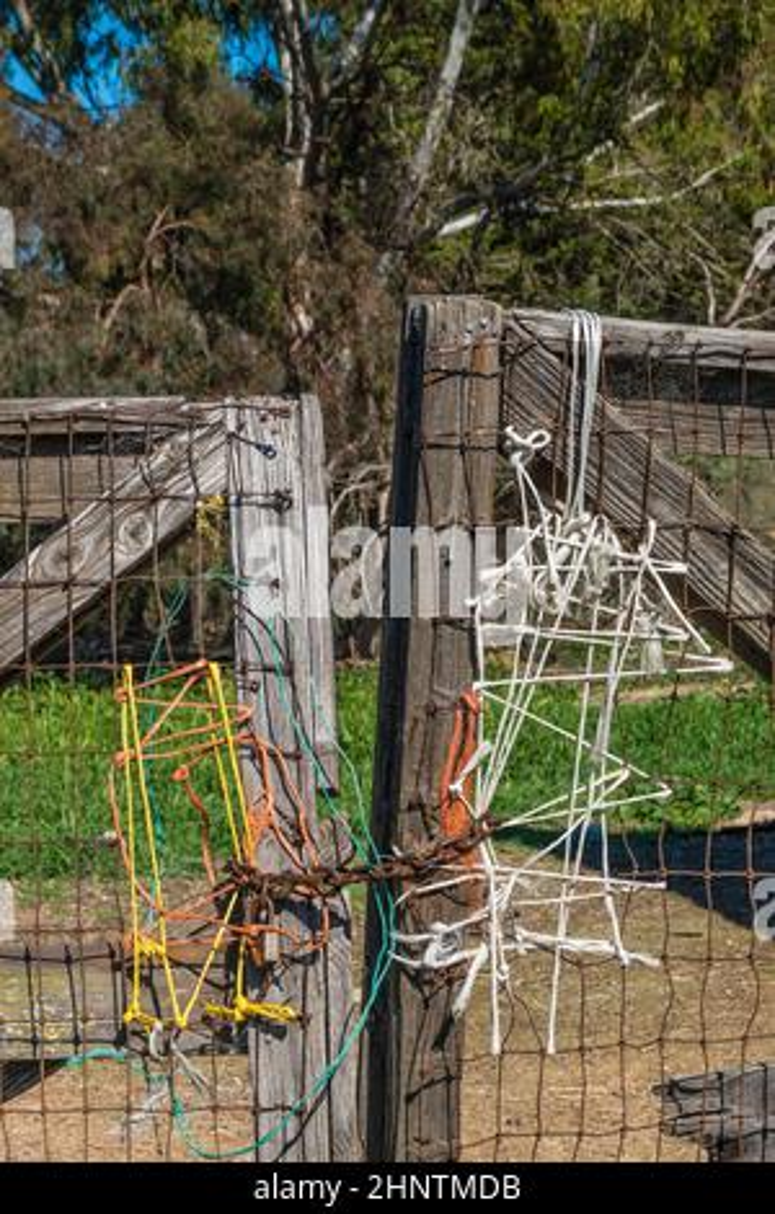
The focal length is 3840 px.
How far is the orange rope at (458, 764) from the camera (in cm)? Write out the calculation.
Edges: (465, 691), (452, 841)
Real span ≈ 25.7 cm
Span in pixels = √((465 − 452)² + (841 − 691)²) = 151 px
Distance = focal length × real span ÷ span in pixels = 3840 × 25.7 ÷ 151 = 653.6 cm
